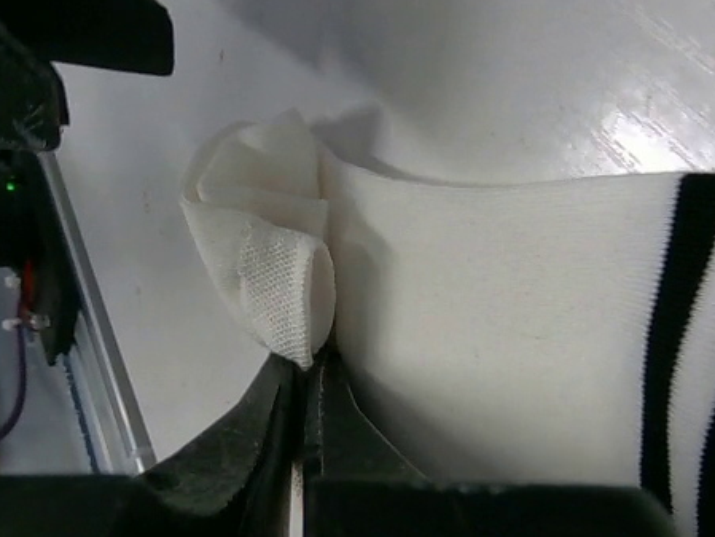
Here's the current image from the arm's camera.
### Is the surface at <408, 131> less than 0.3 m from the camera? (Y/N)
Y

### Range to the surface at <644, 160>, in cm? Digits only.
9.0

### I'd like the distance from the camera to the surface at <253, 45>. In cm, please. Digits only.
17.3

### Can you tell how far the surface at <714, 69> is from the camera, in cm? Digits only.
8.2

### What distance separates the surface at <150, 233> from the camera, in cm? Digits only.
25.0

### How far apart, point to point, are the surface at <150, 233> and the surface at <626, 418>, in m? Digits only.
0.202

